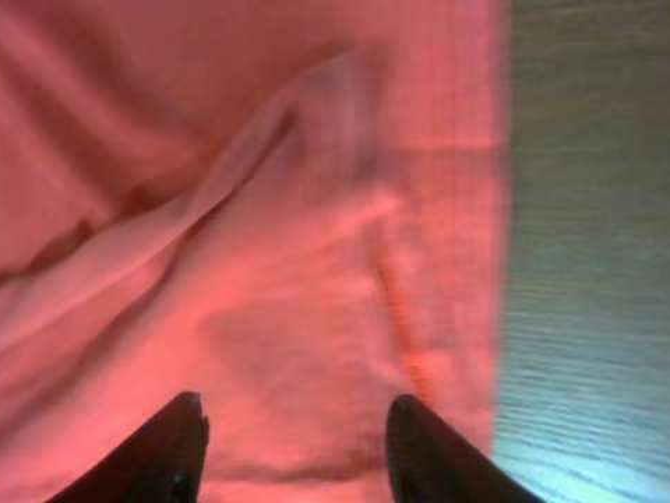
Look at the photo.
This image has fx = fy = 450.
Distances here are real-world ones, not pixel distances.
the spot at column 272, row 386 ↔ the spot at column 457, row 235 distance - 0.098 m.
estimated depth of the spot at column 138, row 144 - 0.177 m.
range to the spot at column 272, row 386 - 0.192 m.
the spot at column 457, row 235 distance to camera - 0.162 m.
